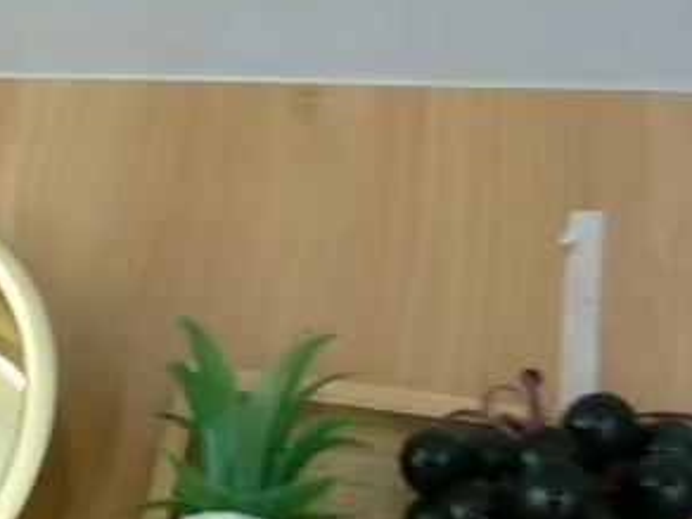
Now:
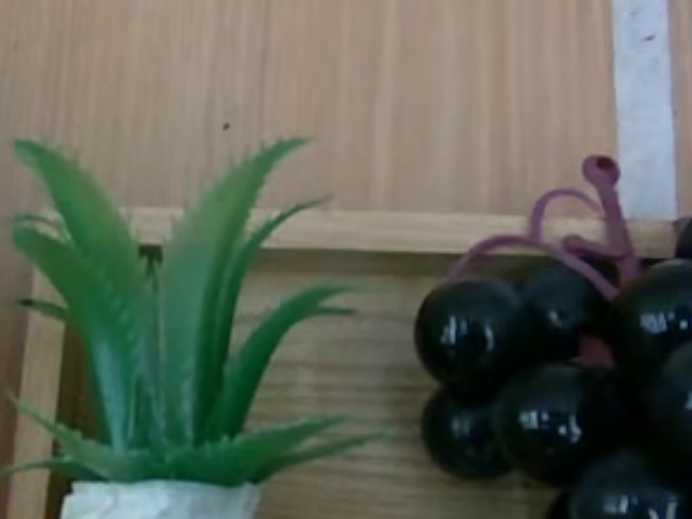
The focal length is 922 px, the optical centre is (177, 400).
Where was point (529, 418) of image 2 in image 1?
[458, 510]
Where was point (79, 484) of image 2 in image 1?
[185, 517]
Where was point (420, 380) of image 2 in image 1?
[408, 496]
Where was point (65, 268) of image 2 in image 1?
[195, 388]
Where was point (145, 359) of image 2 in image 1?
[234, 444]
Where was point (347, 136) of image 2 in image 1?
[384, 343]
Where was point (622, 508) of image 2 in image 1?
out of view
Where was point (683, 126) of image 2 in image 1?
[604, 359]
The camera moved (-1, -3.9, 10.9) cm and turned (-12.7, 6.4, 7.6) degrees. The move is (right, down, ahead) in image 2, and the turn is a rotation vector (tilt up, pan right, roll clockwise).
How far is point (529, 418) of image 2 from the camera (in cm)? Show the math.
Same point in image 1: (458, 510)
Lens distortion: small
With the camera's turn undone = (458, 510) rotated by (12.7, -6.4, -7.6) degrees = (347, 274)
Disparity in x = 347 - 529 = -182 px
Pixels from centre = 347 - 177 = 170 px
Depth = (focal length * move right - pixels from centre * move ahead) / disparity = (922 * (-1) - 170 * 10.9) / (-182) = (-922 - 1853) / (-182) = -2775 / (-182) = 15.2 cm
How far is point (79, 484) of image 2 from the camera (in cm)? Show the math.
Same point in image 1: (185, 517)
Lens distortion: small
With the camera's turn undone = (185, 517) rotated by (12.7, -6.4, -7.6) degrees = (84, 317)
Disparity in y = 317 - 484 = -167 px
Pixels from centre = 317 - 400 = -83 px
Depth = (focal length * move down - pixels from centre * move ahead) / disparity = (922 * (-3.9) - (-83) * 10.9) / (-167) = (-3595.8 - (-904.7)) / (-167) = -2691.1 / (-167) = 16.1 cm
